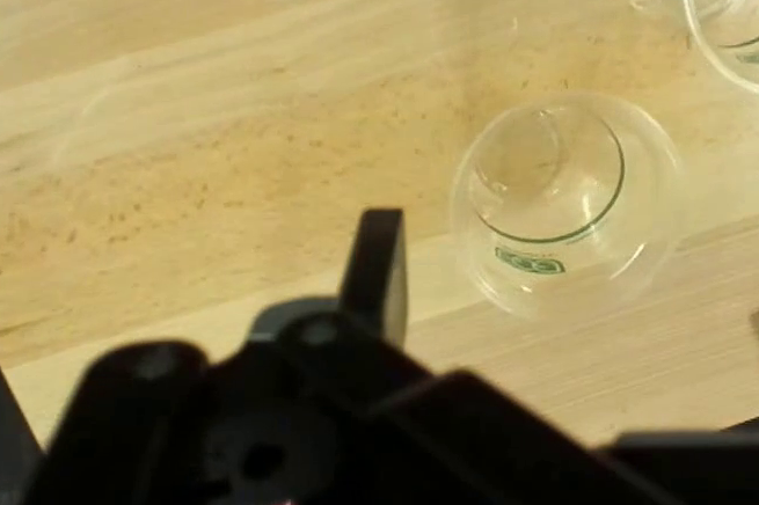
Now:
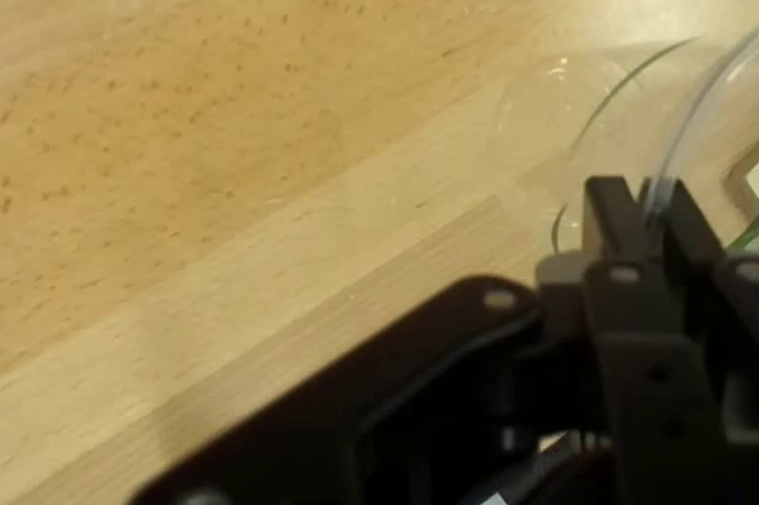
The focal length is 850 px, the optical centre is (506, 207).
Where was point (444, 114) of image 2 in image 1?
[526, 211]
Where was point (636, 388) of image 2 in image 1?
on the gripper
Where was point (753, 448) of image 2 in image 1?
on the gripper
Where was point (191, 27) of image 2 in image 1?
[355, 109]
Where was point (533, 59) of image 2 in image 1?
[608, 185]
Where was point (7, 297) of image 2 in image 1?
[185, 267]
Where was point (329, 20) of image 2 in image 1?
[456, 123]
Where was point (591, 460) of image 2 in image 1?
on the gripper
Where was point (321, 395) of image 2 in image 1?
on the gripper
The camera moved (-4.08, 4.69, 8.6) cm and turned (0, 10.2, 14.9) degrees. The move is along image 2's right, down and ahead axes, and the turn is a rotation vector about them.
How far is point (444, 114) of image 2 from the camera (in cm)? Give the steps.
In image 1: (526, 211)
Lens distortion: small
Without the rotation = (526, 211) rotated by (0, -10.2, -14.9) degrees = (376, 225)
Parallax in y = 225 - 114 = 111 px
Pixels from centre = 225 - 207 = 18 px
Depth = (focal length * move down - pixels from centre * move ahead) / parallax = (850 * 4.69 - 18 * 8.6) / 111 = (3986.5 - 154.8) / 111 = 3831.7 / 111 = 34.5 cm
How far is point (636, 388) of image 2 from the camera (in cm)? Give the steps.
In image 1: it moves with the camera, so can't triangulate
Depth ≈ 9.3 cm
